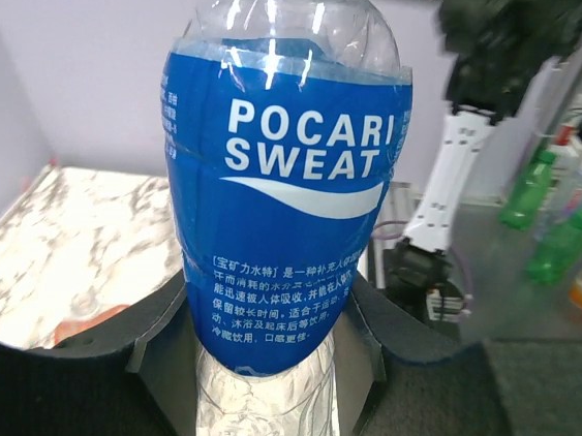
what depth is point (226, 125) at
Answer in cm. It's about 7.5cm away.
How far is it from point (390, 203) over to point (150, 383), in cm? My estimate is 83.4cm.
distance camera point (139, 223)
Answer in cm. Maybe 80.1cm.
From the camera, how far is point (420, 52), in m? 0.715m or so.
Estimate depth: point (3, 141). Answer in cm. About 79.6cm.
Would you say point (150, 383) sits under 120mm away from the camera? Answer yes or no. Yes
